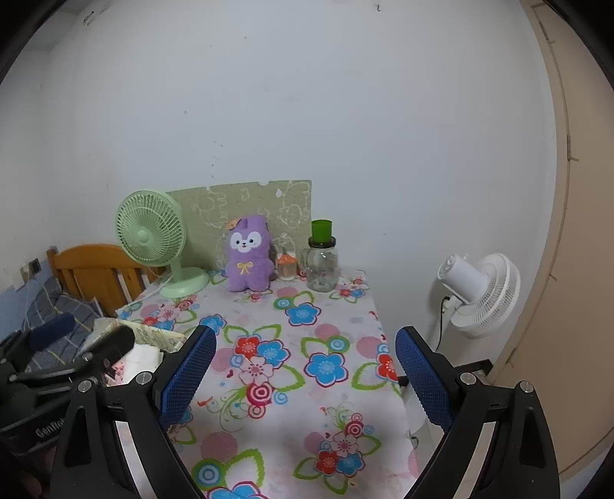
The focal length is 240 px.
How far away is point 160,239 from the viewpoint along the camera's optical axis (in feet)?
1.67

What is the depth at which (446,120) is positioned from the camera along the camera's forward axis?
545mm

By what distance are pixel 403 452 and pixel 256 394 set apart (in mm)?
254

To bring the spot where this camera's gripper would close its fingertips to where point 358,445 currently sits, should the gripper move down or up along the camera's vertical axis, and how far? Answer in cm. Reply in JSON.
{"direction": "down", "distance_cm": 22.3}

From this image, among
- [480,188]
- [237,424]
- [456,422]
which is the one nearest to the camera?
[456,422]

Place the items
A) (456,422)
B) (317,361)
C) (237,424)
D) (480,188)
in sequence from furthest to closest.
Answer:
(480,188)
(317,361)
(237,424)
(456,422)

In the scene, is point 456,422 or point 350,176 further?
point 350,176

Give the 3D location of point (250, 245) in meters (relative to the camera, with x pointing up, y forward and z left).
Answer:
(0.050, 0.641, 0.152)

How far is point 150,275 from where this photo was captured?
75.6cm

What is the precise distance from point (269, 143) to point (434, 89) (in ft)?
1.82

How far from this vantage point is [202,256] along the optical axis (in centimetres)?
76.8

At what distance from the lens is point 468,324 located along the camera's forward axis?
558 mm

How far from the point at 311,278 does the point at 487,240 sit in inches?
27.22

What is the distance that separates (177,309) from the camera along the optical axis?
1.871 feet

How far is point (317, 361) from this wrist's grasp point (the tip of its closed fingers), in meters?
0.33

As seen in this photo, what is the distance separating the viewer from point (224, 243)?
2.454ft

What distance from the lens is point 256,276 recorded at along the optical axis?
634 millimetres

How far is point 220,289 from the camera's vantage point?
2.176 ft

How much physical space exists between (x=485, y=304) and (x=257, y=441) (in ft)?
2.14

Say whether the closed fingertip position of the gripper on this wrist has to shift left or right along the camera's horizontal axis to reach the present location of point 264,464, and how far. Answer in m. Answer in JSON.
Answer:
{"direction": "left", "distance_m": 0.057}

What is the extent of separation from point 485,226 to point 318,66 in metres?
0.78

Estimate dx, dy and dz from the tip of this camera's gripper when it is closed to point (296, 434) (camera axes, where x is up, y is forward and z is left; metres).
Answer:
(-0.214, 0.151, 0.014)

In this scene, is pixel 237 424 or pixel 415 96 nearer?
pixel 237 424

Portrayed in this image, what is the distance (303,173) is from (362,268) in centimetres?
35.6

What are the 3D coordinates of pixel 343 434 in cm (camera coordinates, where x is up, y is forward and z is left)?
(-25.1, 27.6, -5.6)

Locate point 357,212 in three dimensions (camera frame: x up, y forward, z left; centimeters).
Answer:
(15.3, 69.2, -15.6)

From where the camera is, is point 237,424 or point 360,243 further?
point 360,243
